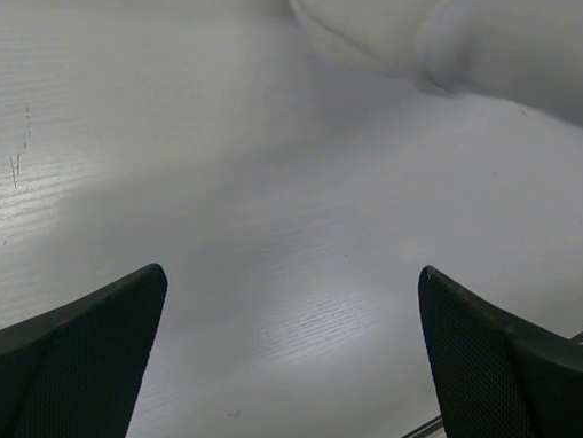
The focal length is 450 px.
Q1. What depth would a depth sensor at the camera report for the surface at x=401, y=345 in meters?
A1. Around 0.369 meters.

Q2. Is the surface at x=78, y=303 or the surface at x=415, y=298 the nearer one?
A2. The nearer one is the surface at x=78, y=303.

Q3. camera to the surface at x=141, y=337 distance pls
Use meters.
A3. 0.131 meters.

